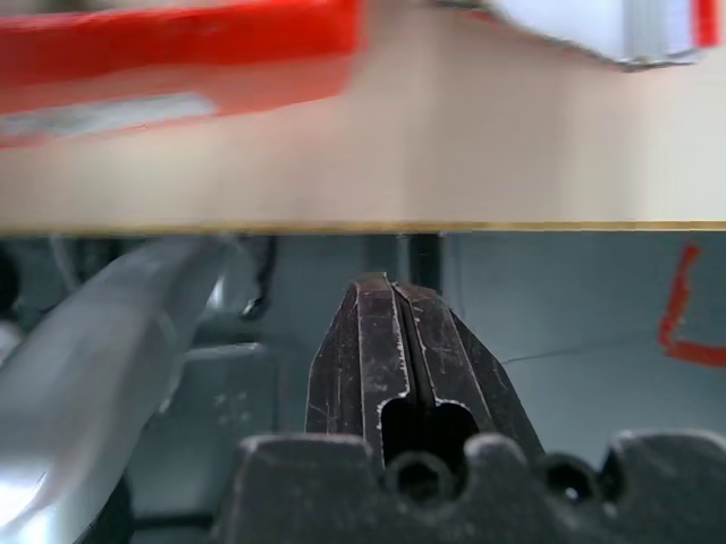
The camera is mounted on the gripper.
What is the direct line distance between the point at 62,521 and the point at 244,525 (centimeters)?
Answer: 23.1 cm
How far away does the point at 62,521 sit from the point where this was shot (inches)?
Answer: 8.3 in
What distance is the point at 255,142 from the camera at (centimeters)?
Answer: 15.7 cm
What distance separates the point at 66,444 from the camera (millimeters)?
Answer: 224 mm
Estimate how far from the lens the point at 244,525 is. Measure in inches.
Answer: 1.8 in
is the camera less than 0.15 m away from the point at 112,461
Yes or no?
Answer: no
